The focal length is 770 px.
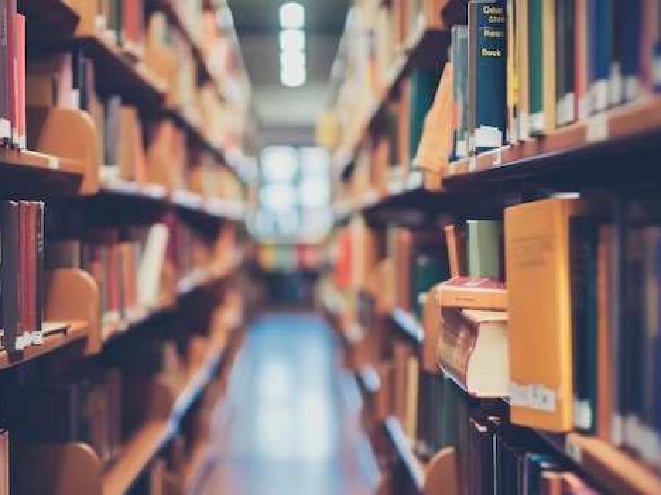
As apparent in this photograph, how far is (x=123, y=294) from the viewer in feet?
7.84

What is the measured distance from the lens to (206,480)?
3601 mm

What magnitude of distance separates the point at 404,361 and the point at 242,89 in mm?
5012

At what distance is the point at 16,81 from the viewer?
4.96 feet

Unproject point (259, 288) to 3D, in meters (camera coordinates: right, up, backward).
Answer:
(-1.00, -0.57, -10.75)

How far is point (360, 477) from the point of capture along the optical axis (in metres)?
3.62

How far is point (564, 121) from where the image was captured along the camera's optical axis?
1.21 meters

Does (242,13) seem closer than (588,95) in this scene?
No

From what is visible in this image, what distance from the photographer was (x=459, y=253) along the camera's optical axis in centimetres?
187

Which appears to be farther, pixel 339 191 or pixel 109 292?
pixel 339 191

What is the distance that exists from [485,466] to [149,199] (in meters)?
1.73

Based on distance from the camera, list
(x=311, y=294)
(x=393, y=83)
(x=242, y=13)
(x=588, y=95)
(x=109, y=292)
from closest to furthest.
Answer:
(x=588, y=95) → (x=109, y=292) → (x=393, y=83) → (x=242, y=13) → (x=311, y=294)

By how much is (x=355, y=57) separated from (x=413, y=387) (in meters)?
2.74

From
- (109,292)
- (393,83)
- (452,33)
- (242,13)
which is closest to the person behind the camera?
(452,33)

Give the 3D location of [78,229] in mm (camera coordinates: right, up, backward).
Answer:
(-773, 56, -2327)

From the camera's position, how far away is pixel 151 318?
3.44 metres

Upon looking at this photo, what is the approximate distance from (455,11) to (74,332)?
1.28m

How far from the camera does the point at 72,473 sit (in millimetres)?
1917

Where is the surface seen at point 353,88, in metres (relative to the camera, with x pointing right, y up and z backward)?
(0.15, 1.03, -4.98)

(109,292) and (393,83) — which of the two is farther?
(393,83)

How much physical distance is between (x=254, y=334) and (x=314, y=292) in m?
2.74

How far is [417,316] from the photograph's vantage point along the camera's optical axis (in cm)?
250

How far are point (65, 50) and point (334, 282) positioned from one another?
17.2 feet
